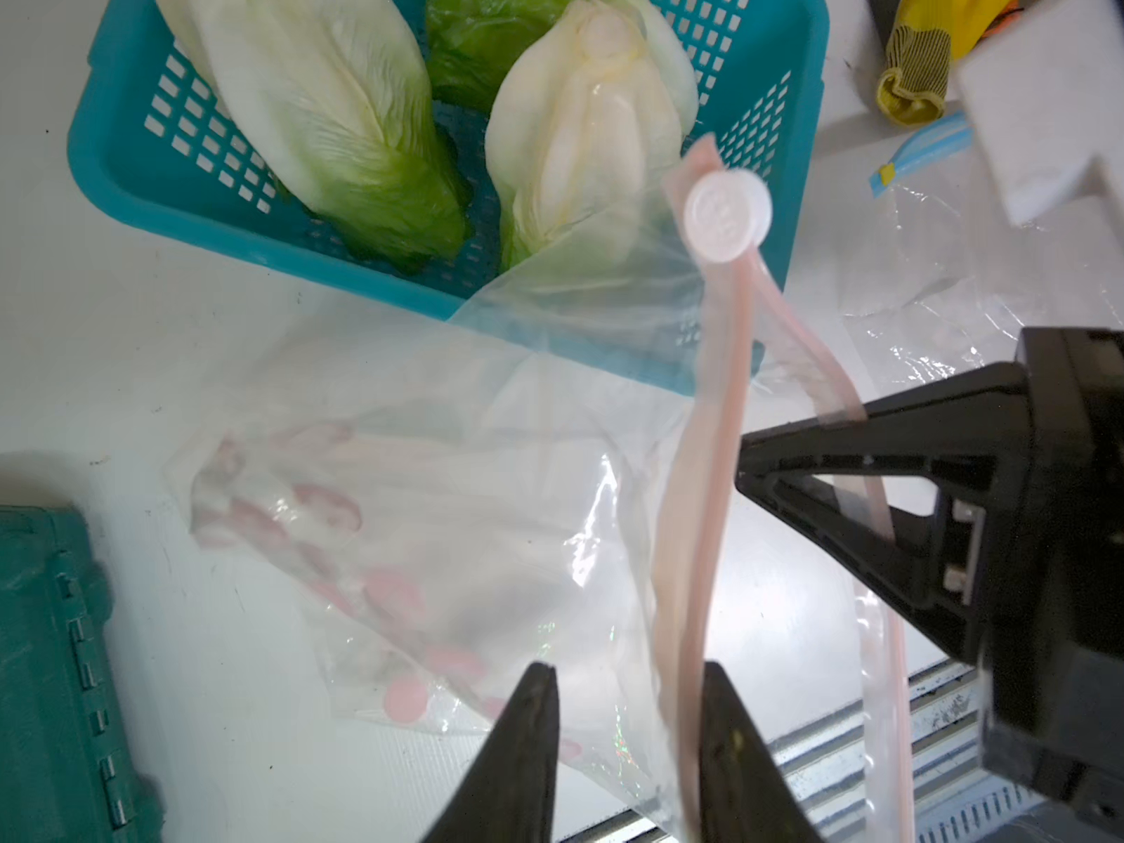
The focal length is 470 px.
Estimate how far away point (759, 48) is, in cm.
33.2
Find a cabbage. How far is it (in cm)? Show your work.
Location: (316, 72)
Opposite edges: (264, 159), (419, 51)
Span in pixels = √((419 - 264)² + (159 - 51)²) = 189 px
Physical span ≈ 8.9 cm
Depth = focal length · physical span / span in pixels = 470 · 8.9 / 189 = 22.1 cm
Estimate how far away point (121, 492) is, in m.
0.296
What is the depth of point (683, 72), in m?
0.253
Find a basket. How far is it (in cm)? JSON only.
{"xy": [166, 165], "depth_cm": 24.8}
